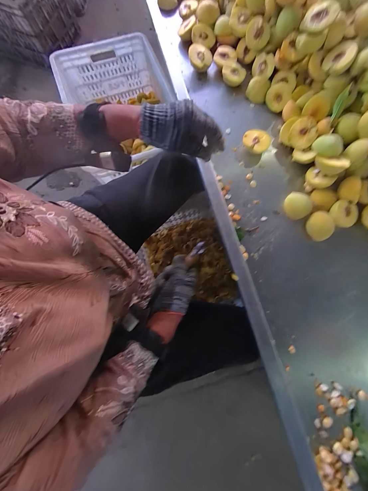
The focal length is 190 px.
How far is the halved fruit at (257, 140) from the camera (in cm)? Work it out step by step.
Opposite edges: (242, 142), (271, 142)
Physical size: about 7.2 cm
Size in the image = 271 - 242 = 29 px
Depth = focal length * physical size / size in the image = 190 * 7.2 / 29 = 47.2 cm
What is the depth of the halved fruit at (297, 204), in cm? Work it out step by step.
Opposite edges: (282, 206), (312, 206)
Physical size: about 6.8 cm
Size in the image = 312 - 282 = 30 px
Depth = focal length * physical size / size in the image = 190 * 6.8 / 30 = 43.1 cm
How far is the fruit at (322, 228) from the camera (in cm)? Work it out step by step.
Opposite edges: (320, 210), (320, 241)
Physical size: about 6.7 cm
Size in the image = 241 - 210 = 31 px
Depth = focal length * physical size / size in the image = 190 * 6.7 / 31 = 41.1 cm
